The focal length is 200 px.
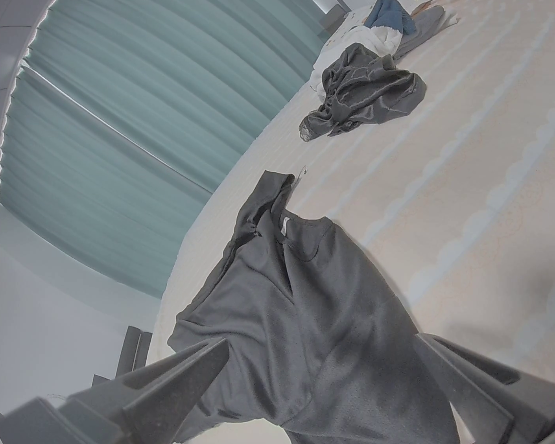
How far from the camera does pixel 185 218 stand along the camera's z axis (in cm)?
191.8

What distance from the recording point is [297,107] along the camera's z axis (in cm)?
82.8

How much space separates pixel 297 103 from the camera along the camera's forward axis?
898 millimetres

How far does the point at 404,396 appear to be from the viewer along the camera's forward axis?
79 millimetres

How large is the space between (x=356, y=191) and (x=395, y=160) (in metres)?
0.061

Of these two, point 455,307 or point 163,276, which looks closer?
point 455,307

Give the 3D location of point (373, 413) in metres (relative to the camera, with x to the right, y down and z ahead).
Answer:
(0.053, 0.117, 0.083)

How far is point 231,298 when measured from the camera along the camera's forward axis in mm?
345

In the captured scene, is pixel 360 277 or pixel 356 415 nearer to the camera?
pixel 356 415

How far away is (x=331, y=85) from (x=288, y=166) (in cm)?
20.0

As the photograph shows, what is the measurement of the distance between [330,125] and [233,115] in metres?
1.365

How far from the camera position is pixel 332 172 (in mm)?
304

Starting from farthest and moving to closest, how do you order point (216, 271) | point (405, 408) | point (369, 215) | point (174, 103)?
point (174, 103) → point (216, 271) → point (369, 215) → point (405, 408)

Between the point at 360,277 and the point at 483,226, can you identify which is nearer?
the point at 483,226

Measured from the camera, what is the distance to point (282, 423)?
5.35 inches

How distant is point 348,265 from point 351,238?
0.039m

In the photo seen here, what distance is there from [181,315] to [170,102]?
154.8cm

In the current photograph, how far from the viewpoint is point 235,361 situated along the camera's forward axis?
243 mm

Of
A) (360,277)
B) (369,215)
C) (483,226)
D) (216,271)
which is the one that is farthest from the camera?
(216,271)

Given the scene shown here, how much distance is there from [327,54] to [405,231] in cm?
46.1

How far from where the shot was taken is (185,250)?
1.190 meters

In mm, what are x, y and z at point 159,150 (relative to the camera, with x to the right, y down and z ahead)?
(-977, -588, 1560)

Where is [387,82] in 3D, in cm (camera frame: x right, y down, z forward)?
(15.9, -22.0, 25.1)
